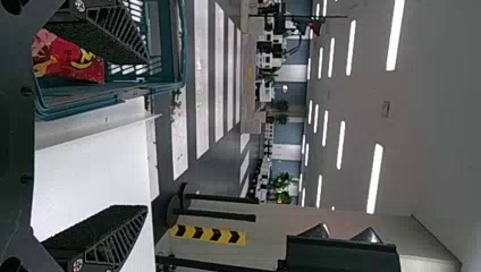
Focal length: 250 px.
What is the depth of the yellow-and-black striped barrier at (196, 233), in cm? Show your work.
True size ≈ 77.5 cm
Edge pixels: (170, 230), (244, 239)
Size in the image = √((244 - 170)² + (239 - 230)²) = 75 px
Distance = focal length × true size / size in the image = 250 × 77.5 / 75 = 258.3 cm
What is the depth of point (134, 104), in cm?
57.2
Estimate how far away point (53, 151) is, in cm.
36.5
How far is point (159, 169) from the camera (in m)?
2.26
